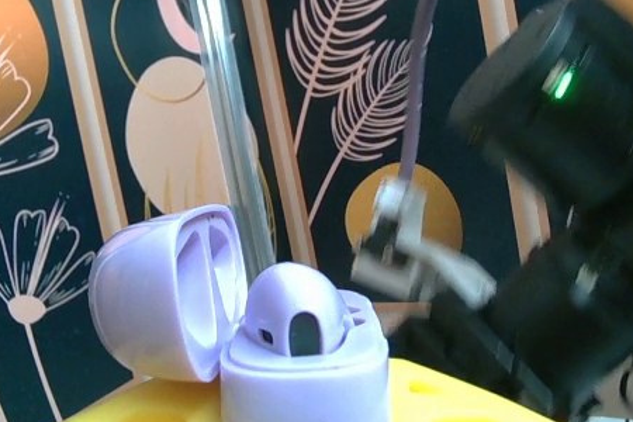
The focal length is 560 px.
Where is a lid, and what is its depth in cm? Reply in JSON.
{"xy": [169, 286], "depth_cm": 6.7}
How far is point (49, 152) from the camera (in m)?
0.640
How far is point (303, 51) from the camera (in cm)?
83.3
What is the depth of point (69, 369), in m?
0.629
